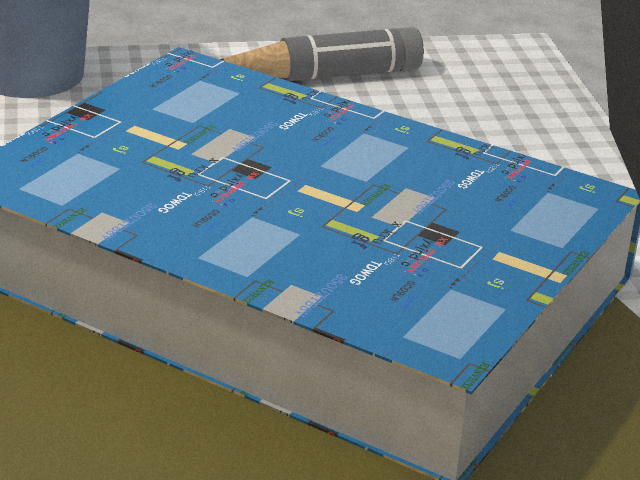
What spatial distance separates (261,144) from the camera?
0.510 metres

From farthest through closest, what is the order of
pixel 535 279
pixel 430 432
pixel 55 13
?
pixel 55 13
pixel 535 279
pixel 430 432

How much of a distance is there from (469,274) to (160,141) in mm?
128

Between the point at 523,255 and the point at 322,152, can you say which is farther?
the point at 322,152

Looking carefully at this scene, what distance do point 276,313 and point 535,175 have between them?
0.124 m

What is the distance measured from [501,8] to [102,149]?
2.529 metres

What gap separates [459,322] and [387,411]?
0.109 ft

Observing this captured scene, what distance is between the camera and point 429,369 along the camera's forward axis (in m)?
0.402

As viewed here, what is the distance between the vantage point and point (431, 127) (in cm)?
52.7

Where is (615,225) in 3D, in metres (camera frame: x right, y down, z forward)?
(0.096, -0.005, 0.474)

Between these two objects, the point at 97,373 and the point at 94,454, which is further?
the point at 97,373

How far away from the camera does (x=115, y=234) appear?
45.5 cm

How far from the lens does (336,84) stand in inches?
25.00

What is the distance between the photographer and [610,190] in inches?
19.42

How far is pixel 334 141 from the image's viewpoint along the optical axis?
1.686ft

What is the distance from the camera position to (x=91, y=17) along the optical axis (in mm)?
2819

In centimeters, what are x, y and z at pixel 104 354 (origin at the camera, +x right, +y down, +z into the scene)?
(-6.8, 3.6, 46.0)
